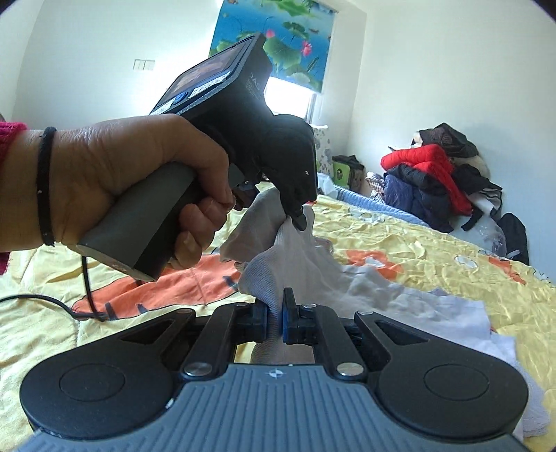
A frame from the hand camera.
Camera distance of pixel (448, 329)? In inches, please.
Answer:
around 8.9 inches
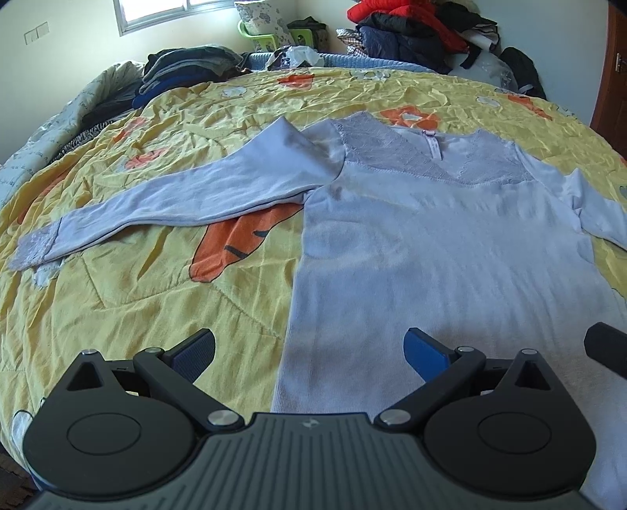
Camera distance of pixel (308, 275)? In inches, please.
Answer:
around 8.0 inches
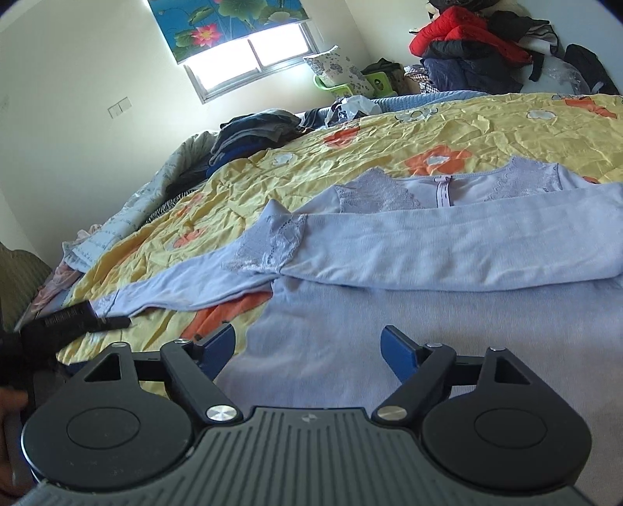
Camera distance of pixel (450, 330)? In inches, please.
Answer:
around 6.1 inches
